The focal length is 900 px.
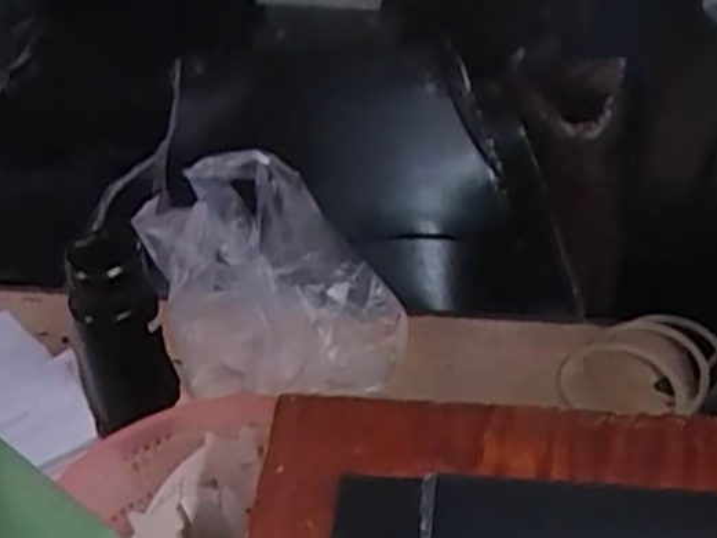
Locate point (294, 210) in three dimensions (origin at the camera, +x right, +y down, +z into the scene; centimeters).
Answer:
(-7.0, -6.4, 99.1)

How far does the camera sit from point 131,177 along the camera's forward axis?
5.840 ft

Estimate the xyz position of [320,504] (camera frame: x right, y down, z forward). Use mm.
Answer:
(-22, 139, 536)

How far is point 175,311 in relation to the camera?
924mm

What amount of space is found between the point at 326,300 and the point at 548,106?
3.178ft

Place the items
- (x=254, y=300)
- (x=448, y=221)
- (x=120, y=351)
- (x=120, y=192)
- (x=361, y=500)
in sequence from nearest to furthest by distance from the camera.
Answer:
(x=361, y=500) → (x=120, y=351) → (x=254, y=300) → (x=448, y=221) → (x=120, y=192)

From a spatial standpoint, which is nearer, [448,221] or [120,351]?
[120,351]

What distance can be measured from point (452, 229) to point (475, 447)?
931 mm

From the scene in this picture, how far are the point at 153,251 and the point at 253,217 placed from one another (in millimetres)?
110

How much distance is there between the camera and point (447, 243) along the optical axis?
4.468ft

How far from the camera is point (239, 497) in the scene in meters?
0.785

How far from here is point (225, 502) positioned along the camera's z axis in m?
0.785

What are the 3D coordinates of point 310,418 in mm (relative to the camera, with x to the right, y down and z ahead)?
(-31, 97, 590)

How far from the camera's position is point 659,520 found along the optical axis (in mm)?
516

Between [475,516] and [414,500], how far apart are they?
0.122ft

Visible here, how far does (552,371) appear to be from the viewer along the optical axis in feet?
3.254

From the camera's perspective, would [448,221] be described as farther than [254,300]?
Yes

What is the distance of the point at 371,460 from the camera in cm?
55.4

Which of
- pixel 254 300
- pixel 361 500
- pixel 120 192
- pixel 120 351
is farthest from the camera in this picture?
pixel 120 192

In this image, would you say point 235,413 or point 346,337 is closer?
point 235,413

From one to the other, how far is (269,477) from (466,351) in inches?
19.33

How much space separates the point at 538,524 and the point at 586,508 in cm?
3.2

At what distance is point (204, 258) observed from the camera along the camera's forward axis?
942 mm
